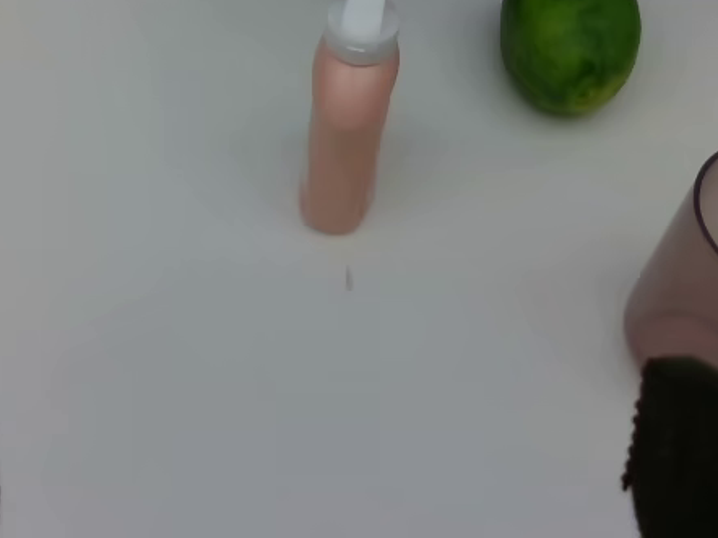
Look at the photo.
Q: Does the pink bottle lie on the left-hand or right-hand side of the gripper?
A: Right.
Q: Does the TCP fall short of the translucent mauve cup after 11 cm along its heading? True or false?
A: True.
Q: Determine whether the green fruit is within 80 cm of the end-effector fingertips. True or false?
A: True.
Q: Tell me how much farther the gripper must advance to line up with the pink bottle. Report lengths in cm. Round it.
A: 23 cm.
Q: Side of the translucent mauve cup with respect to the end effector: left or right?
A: Right.
